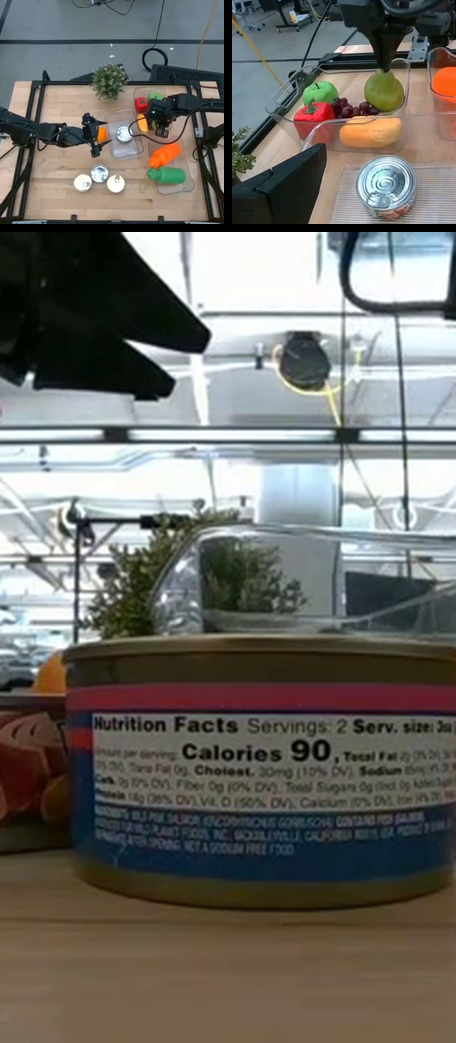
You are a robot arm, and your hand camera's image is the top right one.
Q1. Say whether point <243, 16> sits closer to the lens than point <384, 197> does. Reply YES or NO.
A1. NO

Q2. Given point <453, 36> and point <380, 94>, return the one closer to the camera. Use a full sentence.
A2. Of point <453, 36> and point <380, 94>, the one in front from the camera's view is point <380, 94>.

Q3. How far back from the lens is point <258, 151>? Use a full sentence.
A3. The range from the camera to point <258, 151> is 47.1 centimeters.

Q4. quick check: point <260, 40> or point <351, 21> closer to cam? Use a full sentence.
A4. When point <260, 40> and point <351, 21> are compared by distance to the camera, the closer is point <351, 21>.

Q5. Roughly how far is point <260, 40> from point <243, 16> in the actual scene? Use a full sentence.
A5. The Euclidean distance from point <260, 40> to point <243, 16> measures 163.9 centimeters.

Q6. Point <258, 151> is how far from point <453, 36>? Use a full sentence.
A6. The distance from point <453, 36> to point <258, 151> is 62.0 centimeters.

